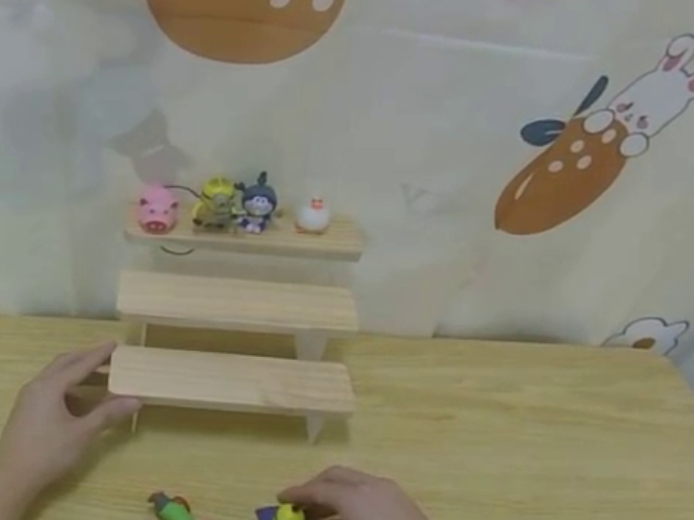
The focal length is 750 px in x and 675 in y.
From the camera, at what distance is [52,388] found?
1.767 ft

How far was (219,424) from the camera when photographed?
2.079ft

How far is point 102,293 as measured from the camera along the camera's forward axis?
69.1 centimetres

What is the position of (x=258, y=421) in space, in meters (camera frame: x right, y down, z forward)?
(-0.076, 0.154, 0.646)

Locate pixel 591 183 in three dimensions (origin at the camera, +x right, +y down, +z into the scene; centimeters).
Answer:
(20.2, -7.4, 70.8)

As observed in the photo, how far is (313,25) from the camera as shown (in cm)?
51.9

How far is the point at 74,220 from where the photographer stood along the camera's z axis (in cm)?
61.1

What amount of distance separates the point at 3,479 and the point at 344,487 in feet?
0.757

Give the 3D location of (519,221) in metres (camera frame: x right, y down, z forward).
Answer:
(0.143, -0.037, 0.698)

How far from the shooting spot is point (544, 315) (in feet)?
2.689

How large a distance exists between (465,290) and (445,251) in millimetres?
67

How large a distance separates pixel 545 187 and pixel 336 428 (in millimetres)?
287

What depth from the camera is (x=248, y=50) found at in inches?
20.68

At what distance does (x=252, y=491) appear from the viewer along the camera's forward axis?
589 mm

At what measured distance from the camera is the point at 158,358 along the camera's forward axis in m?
0.616
